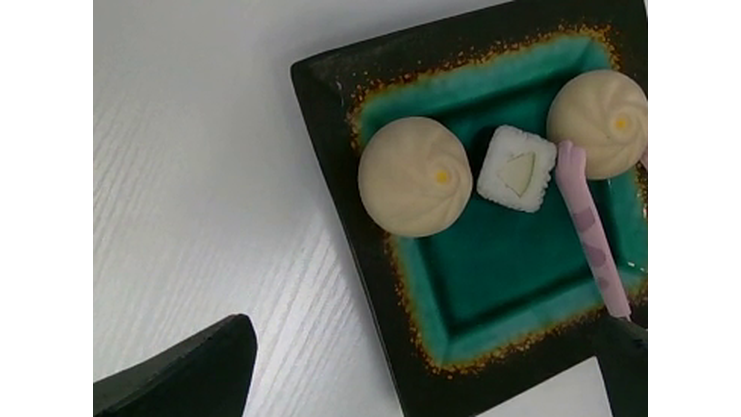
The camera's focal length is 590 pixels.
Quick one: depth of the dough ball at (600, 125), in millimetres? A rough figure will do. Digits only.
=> 305
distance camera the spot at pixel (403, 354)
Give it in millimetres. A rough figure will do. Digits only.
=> 307
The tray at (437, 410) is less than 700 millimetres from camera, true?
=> yes
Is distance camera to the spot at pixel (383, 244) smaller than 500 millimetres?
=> yes
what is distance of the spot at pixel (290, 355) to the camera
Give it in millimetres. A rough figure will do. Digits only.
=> 315
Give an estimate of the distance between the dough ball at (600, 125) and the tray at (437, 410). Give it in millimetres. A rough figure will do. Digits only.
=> 177
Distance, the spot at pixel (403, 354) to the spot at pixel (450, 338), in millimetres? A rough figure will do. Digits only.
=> 33
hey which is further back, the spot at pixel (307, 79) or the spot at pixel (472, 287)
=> spot at pixel (472, 287)
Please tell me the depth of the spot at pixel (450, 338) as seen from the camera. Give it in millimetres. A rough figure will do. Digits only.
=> 325
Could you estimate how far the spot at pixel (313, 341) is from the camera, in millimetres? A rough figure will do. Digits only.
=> 317
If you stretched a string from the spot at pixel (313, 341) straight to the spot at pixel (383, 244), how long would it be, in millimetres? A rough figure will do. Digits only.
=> 66
